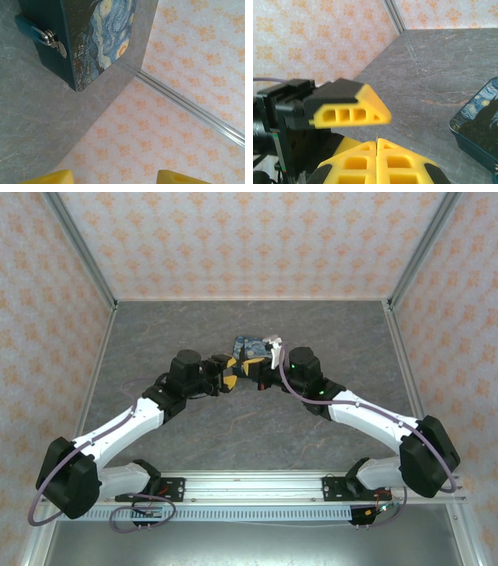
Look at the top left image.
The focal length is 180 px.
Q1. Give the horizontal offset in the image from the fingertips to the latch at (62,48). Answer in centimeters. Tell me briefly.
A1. About 5.8 cm to the left.

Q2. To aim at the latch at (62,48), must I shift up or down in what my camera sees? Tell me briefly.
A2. It's up.

